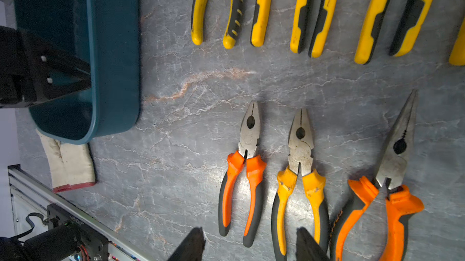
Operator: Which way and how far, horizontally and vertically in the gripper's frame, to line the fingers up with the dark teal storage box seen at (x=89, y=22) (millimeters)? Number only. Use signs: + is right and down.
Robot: [-164, -111]
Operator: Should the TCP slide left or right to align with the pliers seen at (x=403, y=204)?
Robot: right
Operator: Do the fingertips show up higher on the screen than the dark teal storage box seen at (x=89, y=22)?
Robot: no
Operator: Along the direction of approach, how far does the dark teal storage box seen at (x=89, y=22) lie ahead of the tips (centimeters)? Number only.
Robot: 14.6
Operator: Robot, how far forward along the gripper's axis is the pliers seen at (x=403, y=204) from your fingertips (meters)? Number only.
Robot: 0.041
